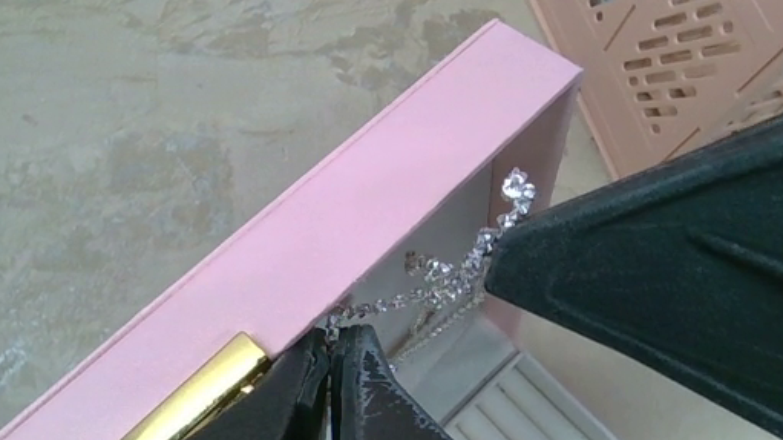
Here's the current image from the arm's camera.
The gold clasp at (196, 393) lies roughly 3.9 centimetres from the fingertips.
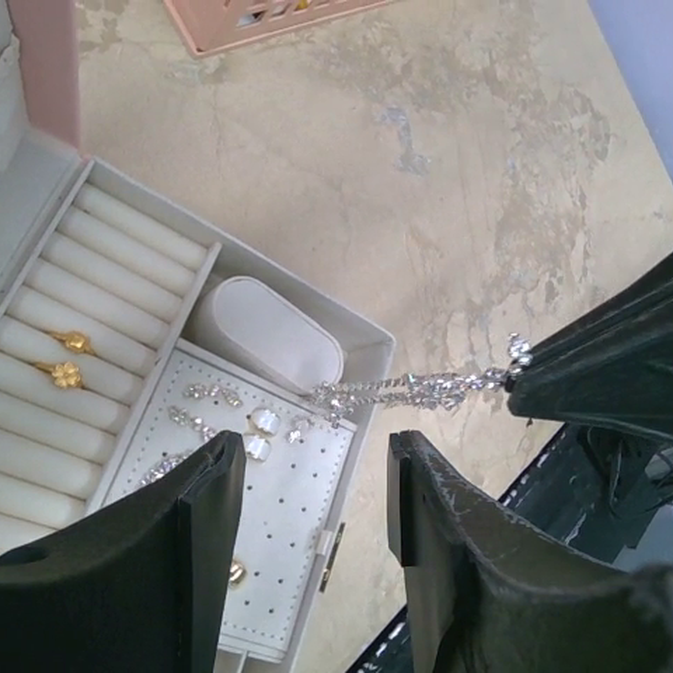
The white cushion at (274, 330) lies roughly 13.3 centimetres from the fingertips.
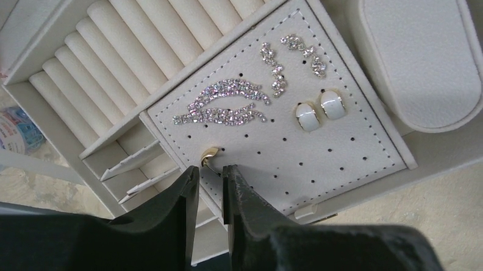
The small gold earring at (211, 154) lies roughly 1.0 centimetres from the fingertips.
